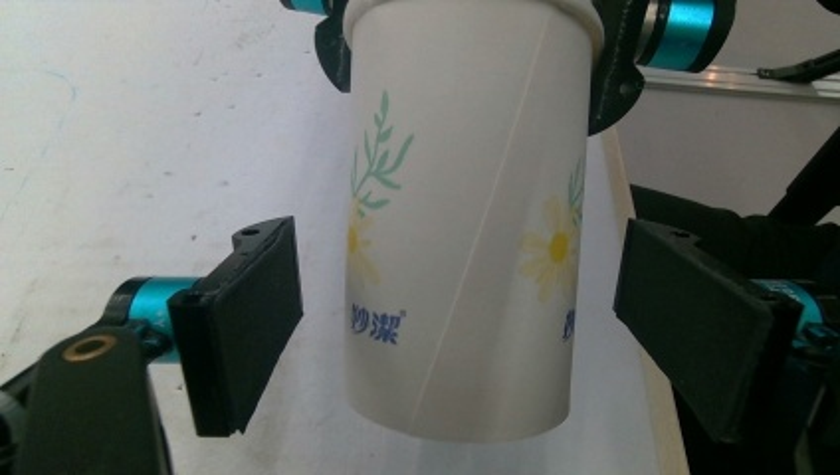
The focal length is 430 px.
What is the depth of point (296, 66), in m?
0.258
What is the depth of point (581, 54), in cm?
8.5
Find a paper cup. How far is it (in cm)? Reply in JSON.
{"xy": [474, 66], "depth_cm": 6.7}
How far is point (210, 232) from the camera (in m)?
0.204
